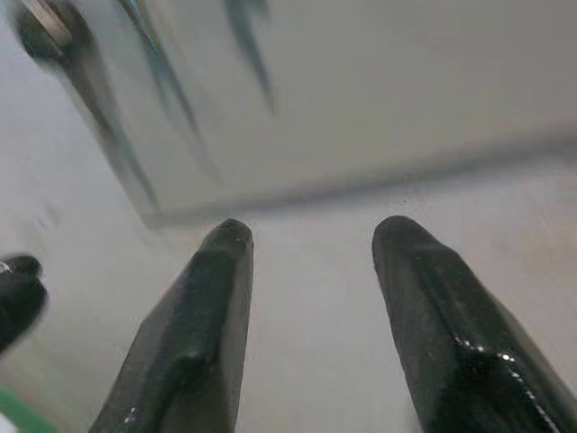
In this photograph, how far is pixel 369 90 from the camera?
0.142 meters

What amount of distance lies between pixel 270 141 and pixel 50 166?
0.265 metres

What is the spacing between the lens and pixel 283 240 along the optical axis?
0.213 meters

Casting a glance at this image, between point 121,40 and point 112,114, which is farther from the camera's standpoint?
point 112,114

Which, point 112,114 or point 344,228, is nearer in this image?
point 344,228

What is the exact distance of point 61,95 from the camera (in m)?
0.259

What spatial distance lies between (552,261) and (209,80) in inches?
6.64

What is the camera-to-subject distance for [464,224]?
15.1 centimetres

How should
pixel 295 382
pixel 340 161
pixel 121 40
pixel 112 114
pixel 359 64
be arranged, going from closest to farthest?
pixel 359 64, pixel 340 161, pixel 121 40, pixel 112 114, pixel 295 382

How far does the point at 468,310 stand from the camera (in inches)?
2.40

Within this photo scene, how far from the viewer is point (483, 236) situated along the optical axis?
14.9 centimetres

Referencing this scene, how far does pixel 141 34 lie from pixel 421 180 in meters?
0.158

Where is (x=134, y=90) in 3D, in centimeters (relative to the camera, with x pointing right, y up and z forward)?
(-9.1, 7.1, 21.4)

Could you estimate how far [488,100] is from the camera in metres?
0.123

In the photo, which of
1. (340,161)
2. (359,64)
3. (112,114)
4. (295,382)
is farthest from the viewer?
(295,382)

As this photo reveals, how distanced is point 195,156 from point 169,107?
0.030m

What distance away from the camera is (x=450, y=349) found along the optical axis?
60 millimetres

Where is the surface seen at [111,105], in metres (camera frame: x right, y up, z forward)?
(-0.114, 0.069, 0.233)

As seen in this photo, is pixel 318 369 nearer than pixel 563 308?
No

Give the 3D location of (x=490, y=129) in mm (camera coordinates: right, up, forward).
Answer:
(70, 29, 127)

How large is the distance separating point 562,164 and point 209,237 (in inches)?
4.62

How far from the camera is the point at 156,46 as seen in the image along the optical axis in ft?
0.617
